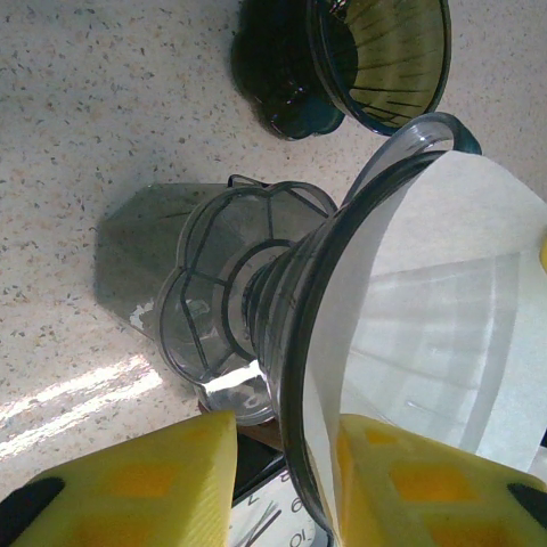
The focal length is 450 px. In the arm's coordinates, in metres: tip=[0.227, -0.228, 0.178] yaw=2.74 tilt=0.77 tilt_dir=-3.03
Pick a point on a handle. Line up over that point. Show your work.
Handle: at (433, 128)
Going straight down, the gripper lands at: (284, 435)
Error right in the image ≈ 0.071 m
Error up in the image ≈ 0.074 m
Image right, in the arm's axes = (cos(yaw), sin(yaw)) = (cos(2.74), sin(2.74)) = (-0.920, 0.391)
Image up, in the arm's axes = (-sin(yaw), cos(yaw)) = (-0.391, -0.920)
Move = error right × image right + error up × image up = 0.071 × (-0.920, 0.391) + 0.074 × (-0.391, -0.920) = (-0.094, -0.040) m
Target = tip + move = (0.227, -0.228) + (-0.094, -0.040) = (0.133, -0.268) m
Distance to move = √((-0.094)² + (-0.040)²) = 0.102 m
Lined up before moving (within 0.02 m)? 0.102 ≥ 0.02, so no
